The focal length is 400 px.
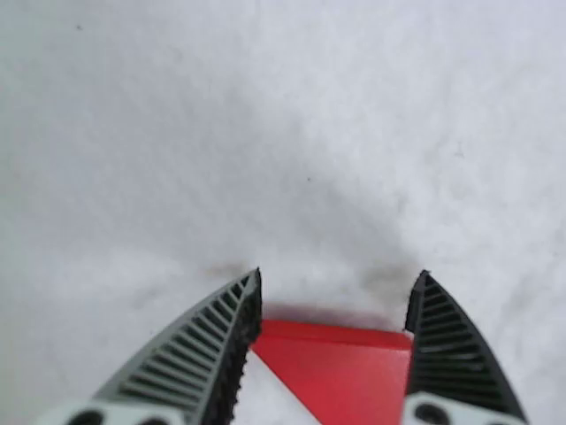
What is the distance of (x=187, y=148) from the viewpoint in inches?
4.42

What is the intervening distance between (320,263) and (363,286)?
16 millimetres

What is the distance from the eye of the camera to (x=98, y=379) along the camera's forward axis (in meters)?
0.133

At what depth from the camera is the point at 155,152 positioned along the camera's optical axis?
0.369ft

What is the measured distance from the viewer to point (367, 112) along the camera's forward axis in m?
0.109

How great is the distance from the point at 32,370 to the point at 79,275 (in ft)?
0.130

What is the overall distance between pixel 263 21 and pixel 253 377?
108mm

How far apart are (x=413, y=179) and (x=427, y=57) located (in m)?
0.033

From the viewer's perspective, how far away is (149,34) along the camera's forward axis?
104mm

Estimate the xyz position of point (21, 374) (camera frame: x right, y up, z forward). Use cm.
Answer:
(-8.7, -5.3, 13.2)

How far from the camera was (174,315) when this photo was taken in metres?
0.126

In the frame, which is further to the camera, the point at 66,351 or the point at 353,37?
the point at 66,351

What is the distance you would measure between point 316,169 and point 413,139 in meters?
0.028

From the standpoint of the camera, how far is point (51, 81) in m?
0.108

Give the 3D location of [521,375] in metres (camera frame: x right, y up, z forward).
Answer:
(0.078, -0.053, 0.131)

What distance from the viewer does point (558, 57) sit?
106 mm

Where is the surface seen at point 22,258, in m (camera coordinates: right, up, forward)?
(-0.079, -0.013, 0.121)

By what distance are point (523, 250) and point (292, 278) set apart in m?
0.070

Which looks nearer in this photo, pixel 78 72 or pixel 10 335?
pixel 78 72

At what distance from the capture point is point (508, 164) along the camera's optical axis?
0.371 feet

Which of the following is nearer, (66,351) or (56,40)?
(56,40)
